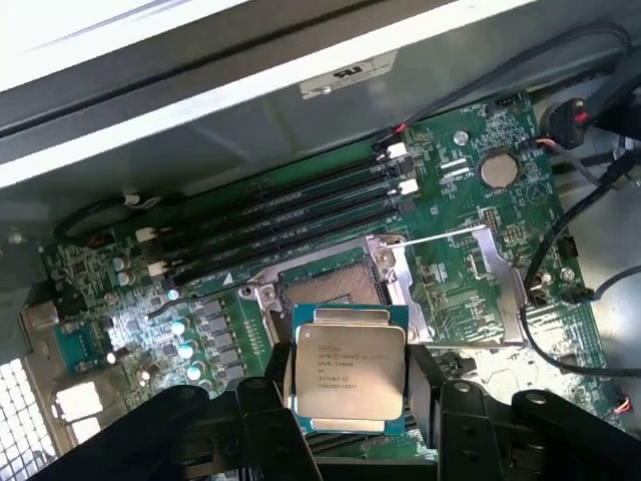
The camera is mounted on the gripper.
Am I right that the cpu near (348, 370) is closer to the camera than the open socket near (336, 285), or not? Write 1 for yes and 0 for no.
1
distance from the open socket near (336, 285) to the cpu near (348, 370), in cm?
approximately 9.3 cm
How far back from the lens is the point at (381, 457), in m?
approximately 0.244 m
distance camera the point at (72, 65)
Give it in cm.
approximately 8.2 cm
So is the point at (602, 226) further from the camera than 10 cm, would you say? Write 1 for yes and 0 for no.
1
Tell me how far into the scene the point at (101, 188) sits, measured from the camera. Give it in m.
approximately 0.177 m
